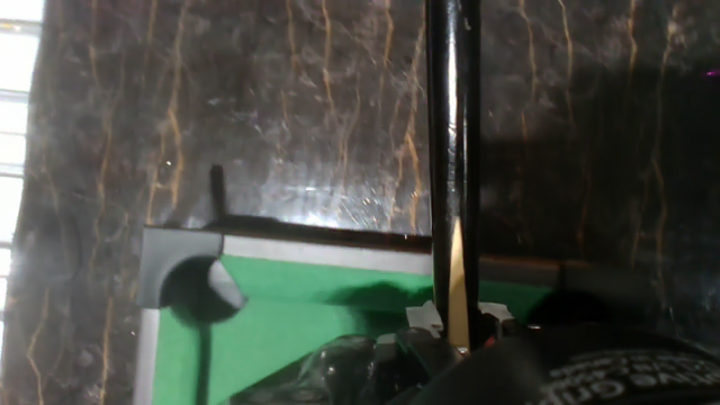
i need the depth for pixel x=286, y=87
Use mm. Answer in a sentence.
Pixel x=286, y=87 has a depth from the camera of 313 mm.
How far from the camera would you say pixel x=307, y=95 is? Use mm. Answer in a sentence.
The estimated depth of pixel x=307, y=95 from the camera is 313 mm.
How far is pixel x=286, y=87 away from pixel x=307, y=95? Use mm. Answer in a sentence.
The actual distance between pixel x=286, y=87 and pixel x=307, y=95 is close to 14 mm.
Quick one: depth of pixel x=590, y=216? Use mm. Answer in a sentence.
From the lens, pixel x=590, y=216 is about 307 mm away.
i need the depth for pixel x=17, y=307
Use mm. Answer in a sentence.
The picture puts pixel x=17, y=307 at a depth of 316 mm.
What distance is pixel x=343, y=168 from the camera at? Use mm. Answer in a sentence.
From the viewpoint of this photo, pixel x=343, y=168 is 312 mm away.
